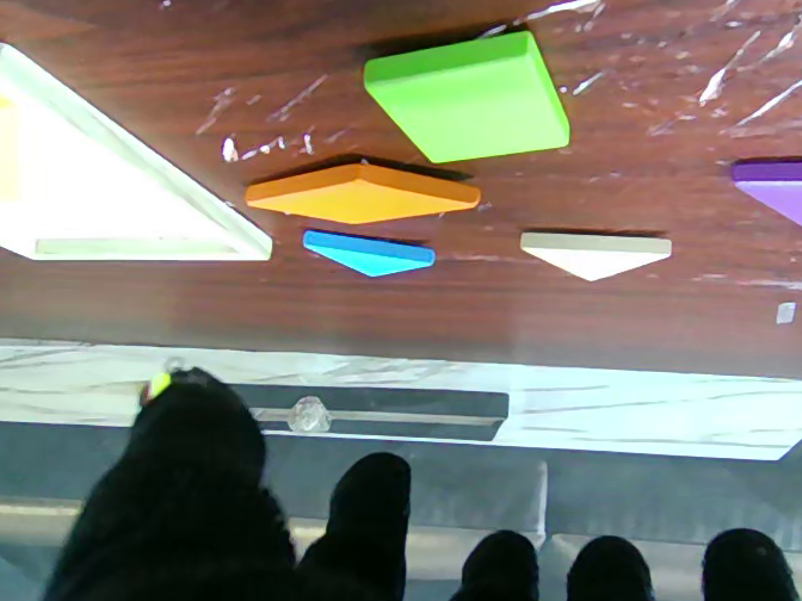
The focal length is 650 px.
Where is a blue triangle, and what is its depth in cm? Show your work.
Position in the image: (375, 256)
Edge pixels: (305, 247), (428, 265)
Apparent size = √((428 − 305)² + (265 − 247)²) = 124 px
Real size ≈ 6.2 cm
Distance = focal length × real size ÷ apparent size = 650 × 6.2 ÷ 124 = 32.5 cm
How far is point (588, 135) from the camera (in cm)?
21.6
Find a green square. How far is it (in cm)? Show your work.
Position in the image: (464, 93)
Edge pixels: (390, 116), (552, 87)
Apparent size = √((552 − 390)² + (116 − 87)²) = 165 px
Real size ≈ 4.8 cm
Distance = focal length × real size ÷ apparent size = 650 × 4.8 ÷ 165 = 18.9 cm
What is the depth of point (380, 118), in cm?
21.8
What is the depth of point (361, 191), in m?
0.253
